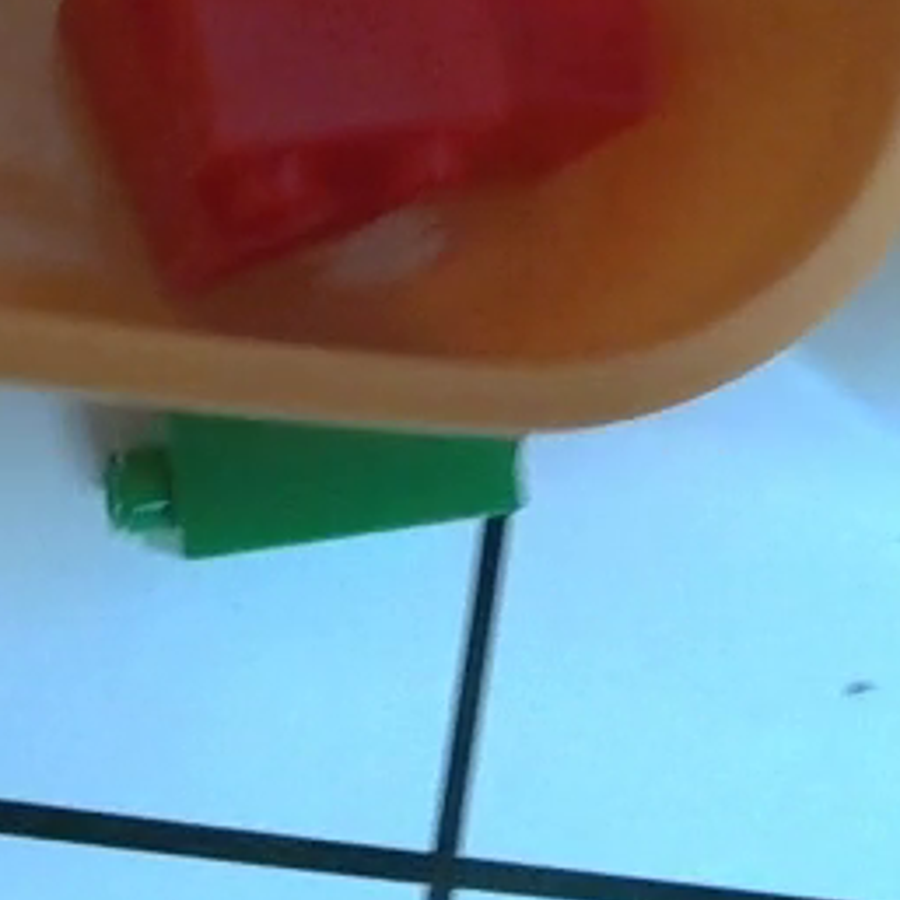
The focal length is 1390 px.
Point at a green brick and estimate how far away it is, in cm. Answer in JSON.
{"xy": [320, 481], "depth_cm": 15.3}
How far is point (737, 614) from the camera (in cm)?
19.2
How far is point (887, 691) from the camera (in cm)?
19.7
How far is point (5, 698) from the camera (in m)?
0.17
